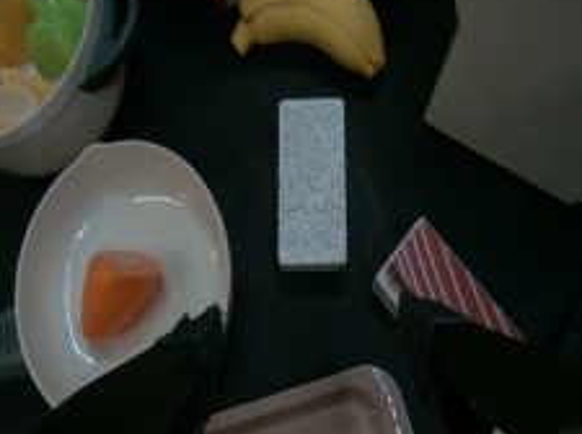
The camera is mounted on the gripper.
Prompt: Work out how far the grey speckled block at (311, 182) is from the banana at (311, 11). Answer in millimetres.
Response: 64 mm

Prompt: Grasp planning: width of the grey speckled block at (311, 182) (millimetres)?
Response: 32 mm

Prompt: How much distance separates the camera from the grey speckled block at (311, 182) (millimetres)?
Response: 197 mm

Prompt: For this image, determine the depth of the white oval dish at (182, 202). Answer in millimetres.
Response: 205 mm

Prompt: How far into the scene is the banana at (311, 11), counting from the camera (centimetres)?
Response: 20.0 cm

